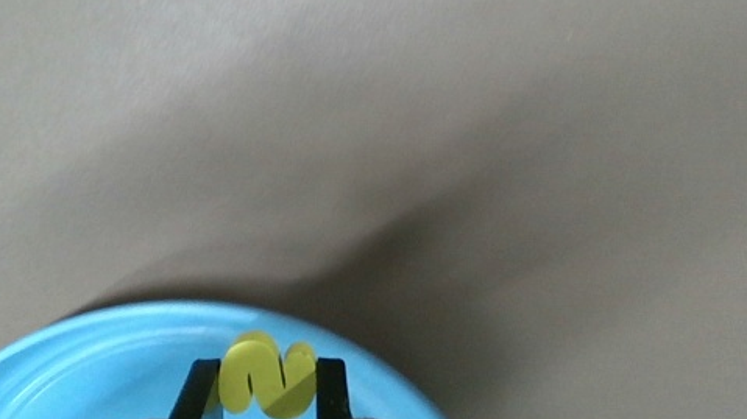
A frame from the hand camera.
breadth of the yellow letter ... 0.9 inches
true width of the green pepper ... not in view
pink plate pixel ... not in the image
